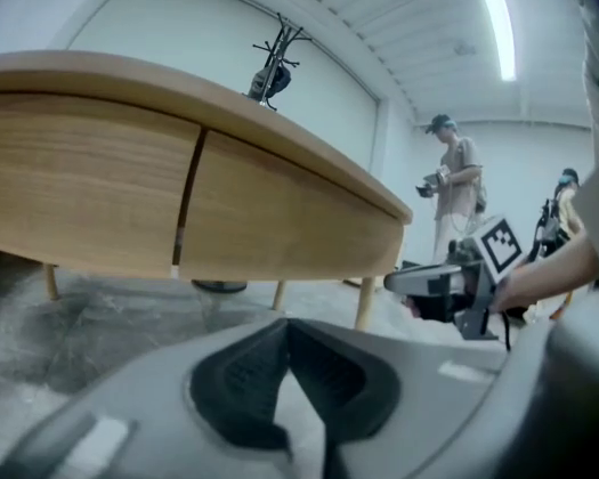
Input: Does point column 373, row 163 lie farther from the camera than point column 418, row 200? True or false?
Output: False
Input: Quick one: depth of point column 257, row 96 (mm)? A rough figure will do.
Output: About 785 mm
Input: Point column 395, row 287: less than 500 mm from camera? True or false?
Output: True
Input: Point column 394, row 153: less than 1000 mm from camera? True or false?
Output: False
Input: What's the camera depth reading for point column 126, row 292 (mm)? A rough figure will do.
Output: About 399 mm
Input: Find the depth of point column 227, row 305. Give it in mm. A rough figure will do.
Output: About 607 mm
